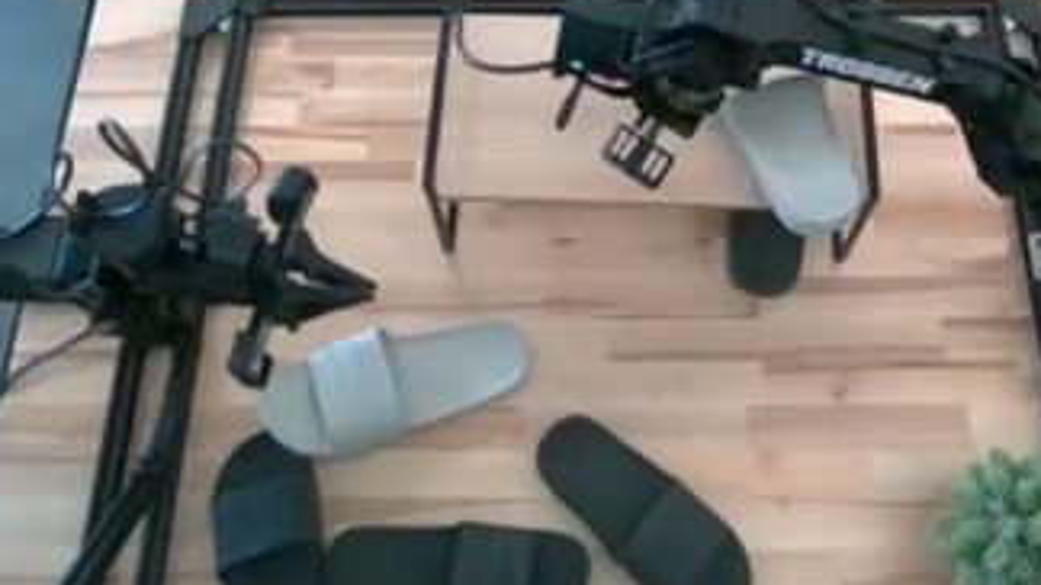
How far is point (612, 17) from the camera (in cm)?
73.5
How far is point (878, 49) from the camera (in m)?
0.686
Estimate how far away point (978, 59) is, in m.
0.688
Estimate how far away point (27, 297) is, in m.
0.927
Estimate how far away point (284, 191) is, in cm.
88.5
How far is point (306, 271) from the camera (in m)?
0.877
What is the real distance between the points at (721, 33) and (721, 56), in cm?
1.5
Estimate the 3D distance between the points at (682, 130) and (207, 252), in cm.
41.1
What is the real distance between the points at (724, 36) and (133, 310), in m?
0.589
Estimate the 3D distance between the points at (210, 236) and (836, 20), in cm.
54.0
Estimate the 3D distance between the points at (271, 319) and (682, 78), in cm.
40.0
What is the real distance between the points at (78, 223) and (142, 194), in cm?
5.1
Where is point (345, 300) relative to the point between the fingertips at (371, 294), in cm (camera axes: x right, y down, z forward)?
-2.0, 0.4, -0.8
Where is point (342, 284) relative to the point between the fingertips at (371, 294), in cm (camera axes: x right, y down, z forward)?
-2.6, -0.8, 0.4
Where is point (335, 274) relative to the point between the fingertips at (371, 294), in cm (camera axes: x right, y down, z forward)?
-2.9, -1.7, -0.5
